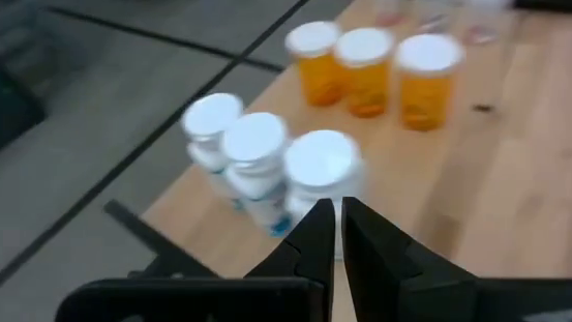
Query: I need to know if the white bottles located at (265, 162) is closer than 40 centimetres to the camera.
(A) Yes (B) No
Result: A
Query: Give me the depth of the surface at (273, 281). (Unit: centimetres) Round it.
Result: 4 centimetres.
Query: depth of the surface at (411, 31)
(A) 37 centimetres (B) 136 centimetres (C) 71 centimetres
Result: A
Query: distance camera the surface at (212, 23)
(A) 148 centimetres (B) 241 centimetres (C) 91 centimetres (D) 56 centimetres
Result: B
